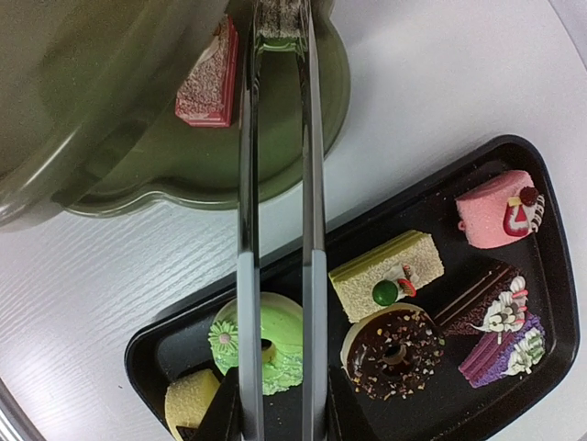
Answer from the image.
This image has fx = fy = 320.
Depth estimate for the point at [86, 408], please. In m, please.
That's 0.218m.
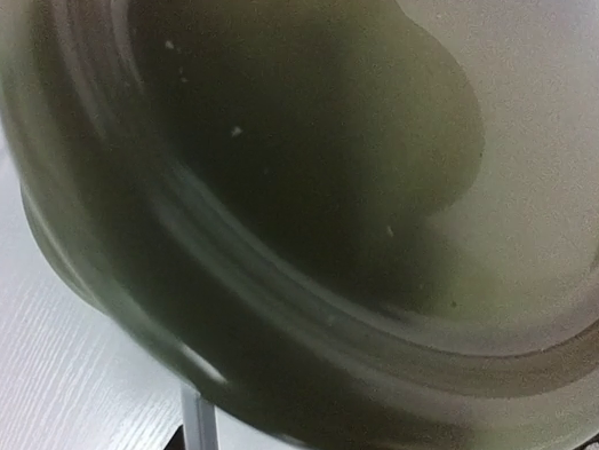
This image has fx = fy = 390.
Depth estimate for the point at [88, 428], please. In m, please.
That's 0.149m.
